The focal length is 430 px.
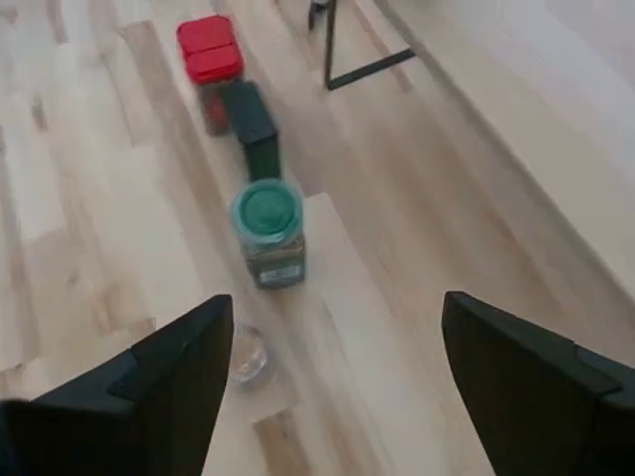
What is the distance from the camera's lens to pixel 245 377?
279 mm

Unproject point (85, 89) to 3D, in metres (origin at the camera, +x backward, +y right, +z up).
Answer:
(-0.436, -0.241, 0.155)

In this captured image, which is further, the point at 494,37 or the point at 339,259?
the point at 339,259

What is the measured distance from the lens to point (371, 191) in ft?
1.30

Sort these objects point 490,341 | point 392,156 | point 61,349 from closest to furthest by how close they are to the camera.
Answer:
point 490,341, point 61,349, point 392,156

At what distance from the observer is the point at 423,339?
347 mm

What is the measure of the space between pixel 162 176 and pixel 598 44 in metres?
0.35

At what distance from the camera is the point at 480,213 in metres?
0.39

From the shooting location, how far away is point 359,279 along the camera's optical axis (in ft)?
1.20

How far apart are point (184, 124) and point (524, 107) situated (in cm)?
30.5

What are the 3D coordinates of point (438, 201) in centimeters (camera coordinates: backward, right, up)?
(-39.4, 10.9, 3.3)

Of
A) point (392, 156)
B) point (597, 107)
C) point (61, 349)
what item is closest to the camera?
point (597, 107)

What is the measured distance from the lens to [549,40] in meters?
0.27

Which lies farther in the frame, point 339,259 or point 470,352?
point 339,259

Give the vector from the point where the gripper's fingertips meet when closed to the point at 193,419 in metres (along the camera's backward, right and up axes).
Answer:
(0.033, -0.029, -0.014)

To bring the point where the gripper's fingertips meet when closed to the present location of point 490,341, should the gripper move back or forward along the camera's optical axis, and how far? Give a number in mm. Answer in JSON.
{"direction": "back", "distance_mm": 24}

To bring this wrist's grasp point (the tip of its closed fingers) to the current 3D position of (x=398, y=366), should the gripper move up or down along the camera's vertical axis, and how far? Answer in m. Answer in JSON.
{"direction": "down", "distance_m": 0.082}

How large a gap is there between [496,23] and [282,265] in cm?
21.0

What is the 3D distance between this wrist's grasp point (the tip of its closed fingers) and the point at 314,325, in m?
0.24

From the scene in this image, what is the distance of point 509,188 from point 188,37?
12.31 inches

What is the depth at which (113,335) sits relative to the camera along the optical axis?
34.1 centimetres

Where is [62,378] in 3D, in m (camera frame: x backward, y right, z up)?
(-0.327, -0.199, -0.110)

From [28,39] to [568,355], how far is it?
0.58 meters

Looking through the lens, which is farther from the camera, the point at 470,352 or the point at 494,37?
the point at 494,37

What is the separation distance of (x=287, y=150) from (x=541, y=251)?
0.802ft

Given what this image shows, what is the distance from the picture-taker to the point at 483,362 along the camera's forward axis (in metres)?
0.09

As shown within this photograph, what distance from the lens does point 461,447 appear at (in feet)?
1.04
